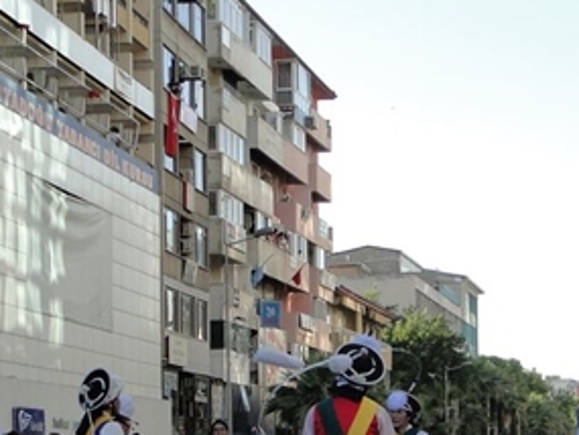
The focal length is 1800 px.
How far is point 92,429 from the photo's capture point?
1431 cm

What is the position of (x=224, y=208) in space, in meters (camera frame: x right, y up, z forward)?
(-2.58, 0.36, 71.80)

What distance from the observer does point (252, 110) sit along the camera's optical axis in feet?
259

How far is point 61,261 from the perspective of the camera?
5144 centimetres

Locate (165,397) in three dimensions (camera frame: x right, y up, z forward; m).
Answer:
(-4.36, -6.32, 63.05)

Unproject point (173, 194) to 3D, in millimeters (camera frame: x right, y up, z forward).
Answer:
(-4229, 843, 66060)

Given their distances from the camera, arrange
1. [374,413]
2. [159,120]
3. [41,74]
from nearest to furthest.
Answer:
[374,413], [41,74], [159,120]

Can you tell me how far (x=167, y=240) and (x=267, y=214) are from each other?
1424cm

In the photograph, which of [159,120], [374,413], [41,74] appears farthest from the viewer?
[159,120]

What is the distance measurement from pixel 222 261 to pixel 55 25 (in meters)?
21.8

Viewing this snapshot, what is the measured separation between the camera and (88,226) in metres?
53.1

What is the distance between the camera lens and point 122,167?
5734 cm

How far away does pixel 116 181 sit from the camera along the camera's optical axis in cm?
5637

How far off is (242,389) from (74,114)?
71.3 feet

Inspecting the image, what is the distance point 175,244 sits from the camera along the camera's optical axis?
66318mm

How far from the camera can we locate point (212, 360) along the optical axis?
70.4 m

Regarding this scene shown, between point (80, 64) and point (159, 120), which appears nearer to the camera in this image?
point (80, 64)

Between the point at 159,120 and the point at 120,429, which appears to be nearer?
the point at 120,429

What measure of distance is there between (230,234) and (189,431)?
361 inches

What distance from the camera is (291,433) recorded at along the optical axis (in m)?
78.1

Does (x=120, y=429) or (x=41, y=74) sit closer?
(x=120, y=429)

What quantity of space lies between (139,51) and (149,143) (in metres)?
3.16

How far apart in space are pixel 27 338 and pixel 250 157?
32012 mm
